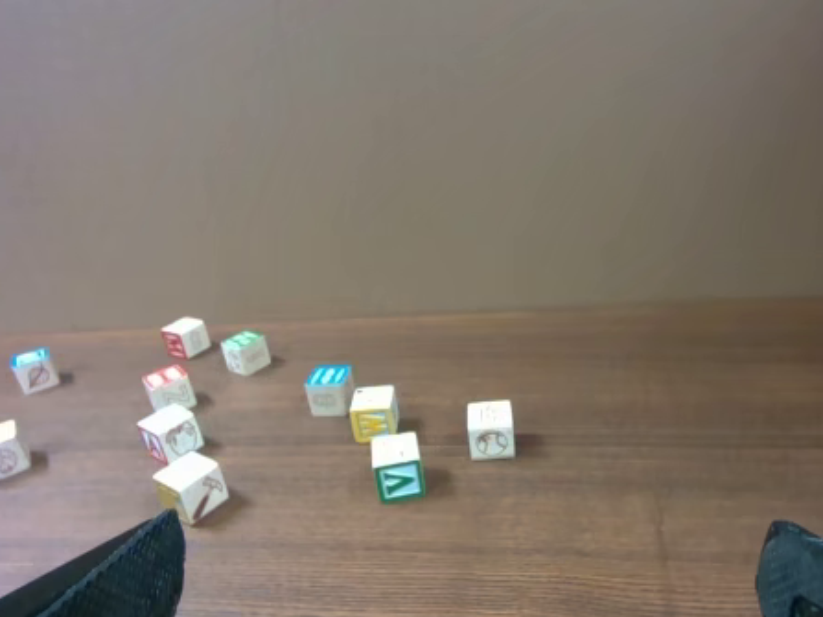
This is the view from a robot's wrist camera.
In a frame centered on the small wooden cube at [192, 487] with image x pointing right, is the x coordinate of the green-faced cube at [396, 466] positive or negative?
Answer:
positive
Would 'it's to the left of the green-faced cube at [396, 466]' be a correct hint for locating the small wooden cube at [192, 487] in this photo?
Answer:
yes
